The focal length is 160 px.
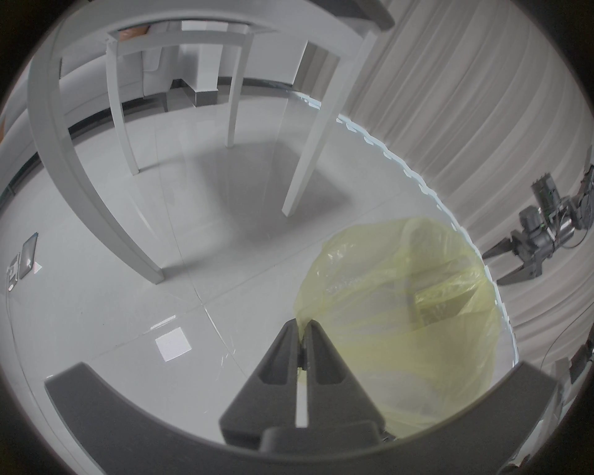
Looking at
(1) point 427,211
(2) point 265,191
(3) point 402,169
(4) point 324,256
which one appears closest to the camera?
(4) point 324,256

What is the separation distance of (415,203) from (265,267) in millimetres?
910

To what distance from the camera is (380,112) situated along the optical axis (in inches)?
39.93

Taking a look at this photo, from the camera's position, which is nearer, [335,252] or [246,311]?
[246,311]

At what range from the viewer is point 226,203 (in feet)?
1.263

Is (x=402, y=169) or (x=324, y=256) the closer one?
(x=324, y=256)

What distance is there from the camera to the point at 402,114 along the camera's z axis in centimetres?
93.4

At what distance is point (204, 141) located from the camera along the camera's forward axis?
50.1 centimetres

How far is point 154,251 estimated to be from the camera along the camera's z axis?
266 mm

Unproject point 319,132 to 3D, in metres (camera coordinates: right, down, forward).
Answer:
(0.037, -0.178, 0.237)

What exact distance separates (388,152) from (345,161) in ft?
2.379

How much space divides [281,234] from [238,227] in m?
0.102

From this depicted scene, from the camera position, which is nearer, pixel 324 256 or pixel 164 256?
pixel 164 256

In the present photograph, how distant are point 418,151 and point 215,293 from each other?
4.939ft

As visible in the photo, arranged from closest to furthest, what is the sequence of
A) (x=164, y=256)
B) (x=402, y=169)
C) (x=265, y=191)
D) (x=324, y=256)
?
(x=164, y=256) < (x=324, y=256) < (x=265, y=191) < (x=402, y=169)

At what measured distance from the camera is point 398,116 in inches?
37.90

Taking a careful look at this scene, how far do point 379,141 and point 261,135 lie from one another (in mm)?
1082

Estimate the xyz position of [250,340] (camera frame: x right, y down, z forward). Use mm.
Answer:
(-84, 178, 248)

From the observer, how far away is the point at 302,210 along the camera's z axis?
0.452 meters

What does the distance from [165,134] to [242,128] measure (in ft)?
1.116

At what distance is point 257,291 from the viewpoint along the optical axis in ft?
0.982

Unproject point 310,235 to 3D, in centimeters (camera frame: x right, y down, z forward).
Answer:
(3.2, -0.9, 41.2)

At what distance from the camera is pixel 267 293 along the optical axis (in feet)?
0.995
